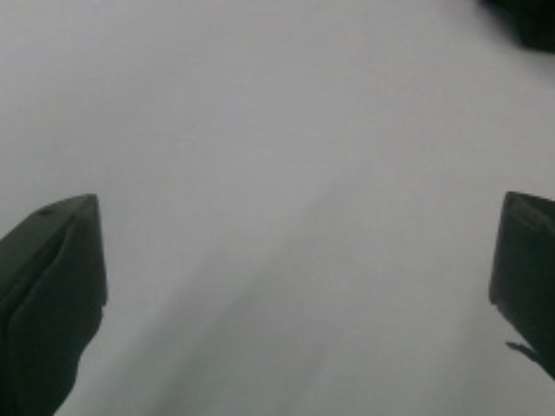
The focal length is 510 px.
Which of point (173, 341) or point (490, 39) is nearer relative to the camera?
point (173, 341)

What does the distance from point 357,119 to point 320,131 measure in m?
0.015

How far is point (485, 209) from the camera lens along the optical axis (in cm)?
16.3

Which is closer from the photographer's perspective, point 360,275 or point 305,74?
point 360,275

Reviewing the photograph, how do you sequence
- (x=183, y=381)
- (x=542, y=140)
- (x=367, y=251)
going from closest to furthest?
1. (x=183, y=381)
2. (x=367, y=251)
3. (x=542, y=140)

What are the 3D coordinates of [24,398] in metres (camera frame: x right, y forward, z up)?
(-0.034, 0.067, -0.025)

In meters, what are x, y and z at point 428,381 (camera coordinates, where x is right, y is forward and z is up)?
(0.038, 0.135, -0.044)

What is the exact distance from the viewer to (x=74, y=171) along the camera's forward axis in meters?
0.152

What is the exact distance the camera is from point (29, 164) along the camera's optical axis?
151mm

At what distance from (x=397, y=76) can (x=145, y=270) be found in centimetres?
11.4

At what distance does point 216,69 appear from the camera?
179mm

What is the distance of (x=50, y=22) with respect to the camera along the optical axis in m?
0.181

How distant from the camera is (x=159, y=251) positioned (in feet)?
0.469

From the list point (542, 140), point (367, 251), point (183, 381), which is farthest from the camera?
point (542, 140)

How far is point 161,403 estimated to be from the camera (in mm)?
124

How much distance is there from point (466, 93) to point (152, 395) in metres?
0.146

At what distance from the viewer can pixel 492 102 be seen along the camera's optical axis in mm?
186

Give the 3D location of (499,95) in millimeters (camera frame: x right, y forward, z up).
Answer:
(80, 189, 41)

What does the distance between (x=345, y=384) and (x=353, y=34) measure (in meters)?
0.129

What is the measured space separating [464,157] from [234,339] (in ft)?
0.318

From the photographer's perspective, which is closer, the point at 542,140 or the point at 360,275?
the point at 360,275

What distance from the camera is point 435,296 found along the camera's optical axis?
14.7 cm

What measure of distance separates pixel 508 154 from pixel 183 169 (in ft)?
0.355
